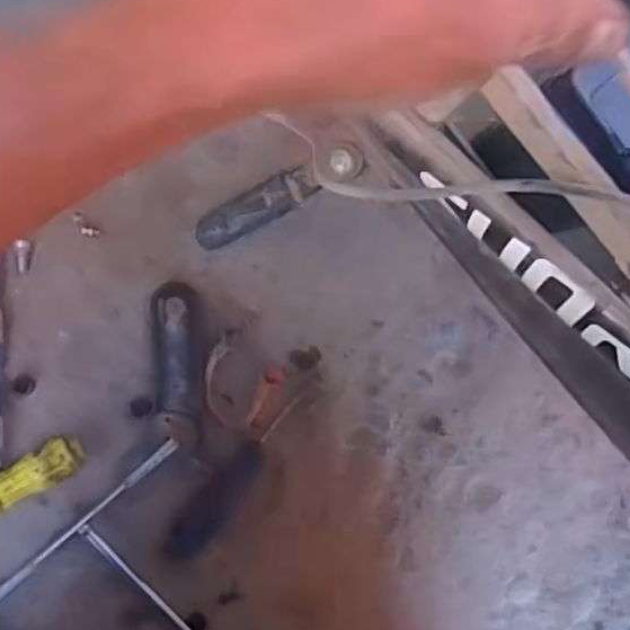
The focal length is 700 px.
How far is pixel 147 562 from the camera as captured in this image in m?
0.50

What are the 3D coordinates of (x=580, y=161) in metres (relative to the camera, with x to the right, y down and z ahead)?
(0.112, -0.064, 0.309)

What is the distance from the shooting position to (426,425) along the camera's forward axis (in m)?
0.57

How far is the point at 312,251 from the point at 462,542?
267 mm

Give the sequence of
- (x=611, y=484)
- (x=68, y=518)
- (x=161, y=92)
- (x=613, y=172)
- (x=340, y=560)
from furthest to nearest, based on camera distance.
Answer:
1. (x=611, y=484)
2. (x=340, y=560)
3. (x=68, y=518)
4. (x=613, y=172)
5. (x=161, y=92)

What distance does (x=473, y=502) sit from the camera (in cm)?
57.5

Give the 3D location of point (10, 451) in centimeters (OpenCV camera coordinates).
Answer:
(-22.3, 10.1, 49.0)

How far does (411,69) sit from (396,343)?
40.5cm

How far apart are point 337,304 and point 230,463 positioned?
15.2 centimetres

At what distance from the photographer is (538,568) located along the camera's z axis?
0.59m

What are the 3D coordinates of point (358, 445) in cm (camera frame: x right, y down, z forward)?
(3.3, 10.7, 55.6)

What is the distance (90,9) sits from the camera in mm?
154

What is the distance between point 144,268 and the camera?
52.5cm

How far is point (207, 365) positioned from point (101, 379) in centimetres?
8.2

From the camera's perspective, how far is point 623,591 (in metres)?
0.61

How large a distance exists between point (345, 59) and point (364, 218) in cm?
39.0

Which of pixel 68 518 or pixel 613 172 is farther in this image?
pixel 68 518

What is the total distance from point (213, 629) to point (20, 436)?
205mm

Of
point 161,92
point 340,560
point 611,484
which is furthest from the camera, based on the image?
point 611,484

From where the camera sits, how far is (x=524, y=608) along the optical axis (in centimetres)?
57.8

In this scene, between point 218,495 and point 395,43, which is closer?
point 395,43

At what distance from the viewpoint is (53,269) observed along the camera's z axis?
1.679 ft

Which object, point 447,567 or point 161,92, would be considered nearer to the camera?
point 161,92
